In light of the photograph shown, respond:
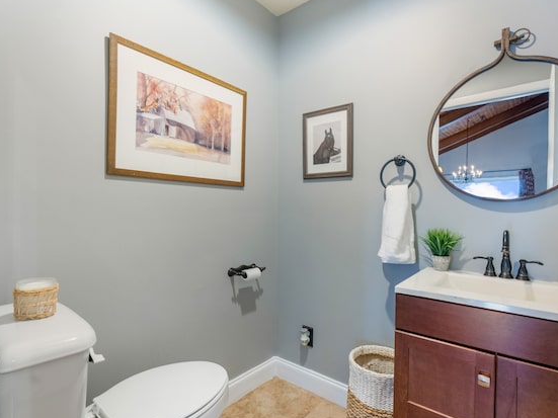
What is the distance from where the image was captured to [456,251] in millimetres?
1512

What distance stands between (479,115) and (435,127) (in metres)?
0.19

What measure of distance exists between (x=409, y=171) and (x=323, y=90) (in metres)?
0.77

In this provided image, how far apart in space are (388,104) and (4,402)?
75.3 inches

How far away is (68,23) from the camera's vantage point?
126 cm

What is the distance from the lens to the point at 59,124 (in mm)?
1244

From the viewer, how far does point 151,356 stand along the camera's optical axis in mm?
1524

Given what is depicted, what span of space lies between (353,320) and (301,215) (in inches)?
29.0

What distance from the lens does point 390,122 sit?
171 centimetres

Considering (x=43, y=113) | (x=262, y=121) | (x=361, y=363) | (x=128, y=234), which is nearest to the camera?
(x=43, y=113)

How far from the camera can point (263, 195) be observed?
211cm

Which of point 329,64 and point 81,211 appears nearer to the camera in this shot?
point 81,211

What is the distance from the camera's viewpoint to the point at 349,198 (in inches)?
73.4

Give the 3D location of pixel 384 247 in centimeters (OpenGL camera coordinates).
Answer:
(55, -20, -159)

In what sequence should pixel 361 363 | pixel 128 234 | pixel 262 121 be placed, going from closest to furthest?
pixel 128 234 → pixel 361 363 → pixel 262 121

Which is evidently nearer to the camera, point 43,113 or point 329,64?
point 43,113

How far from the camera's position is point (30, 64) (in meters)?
1.17

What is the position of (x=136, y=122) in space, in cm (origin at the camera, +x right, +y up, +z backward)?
(-66, 40, -144)

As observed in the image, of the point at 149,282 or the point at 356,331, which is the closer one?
the point at 149,282

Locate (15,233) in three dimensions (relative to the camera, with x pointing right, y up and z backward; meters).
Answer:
(-0.95, -0.09, -1.15)

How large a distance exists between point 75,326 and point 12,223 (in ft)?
1.77

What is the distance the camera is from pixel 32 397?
80 cm

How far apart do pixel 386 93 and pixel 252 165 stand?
0.91 m
